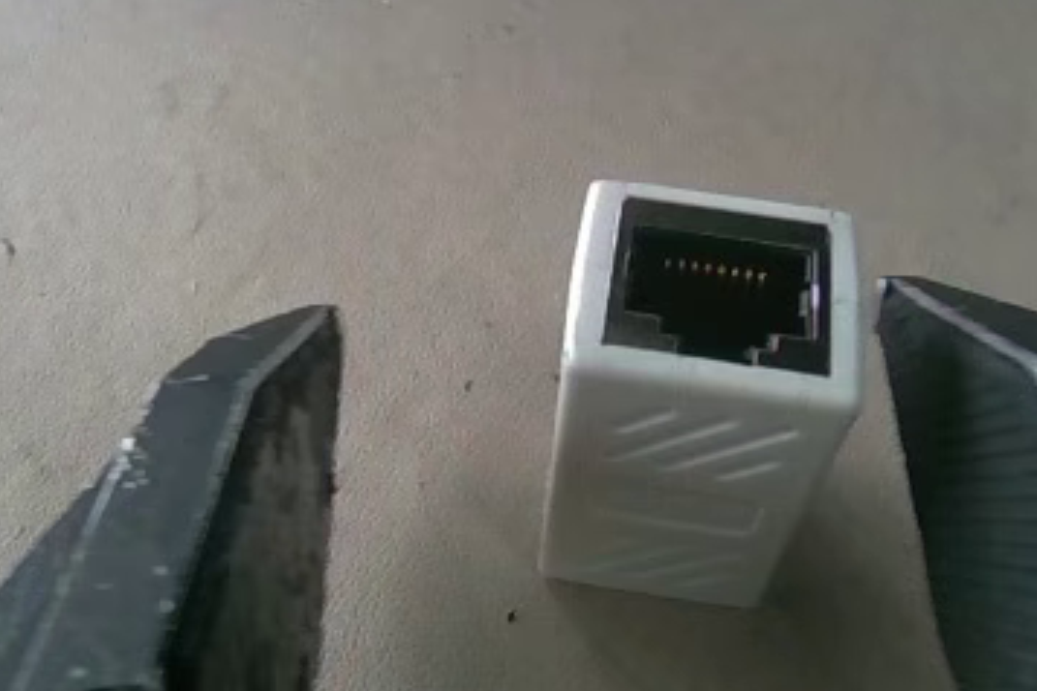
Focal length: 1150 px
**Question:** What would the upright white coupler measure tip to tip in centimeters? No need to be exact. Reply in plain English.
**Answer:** 4 centimeters, roughly.

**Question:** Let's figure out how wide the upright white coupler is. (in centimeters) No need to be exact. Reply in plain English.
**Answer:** 2 centimeters

